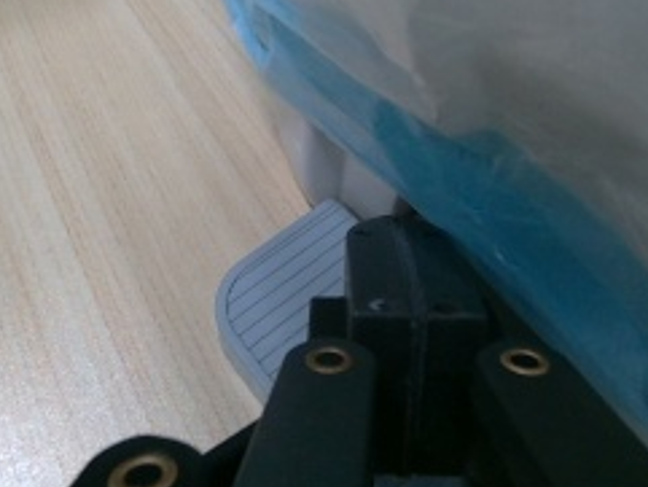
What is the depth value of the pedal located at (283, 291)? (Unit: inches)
4.5 inches
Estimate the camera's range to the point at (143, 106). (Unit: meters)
0.149 meters
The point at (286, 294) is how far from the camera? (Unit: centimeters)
11.4 centimeters
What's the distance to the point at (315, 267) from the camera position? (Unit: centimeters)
11.8 centimeters
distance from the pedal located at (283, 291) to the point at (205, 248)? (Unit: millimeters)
25 millimeters
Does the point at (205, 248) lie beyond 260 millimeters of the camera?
no
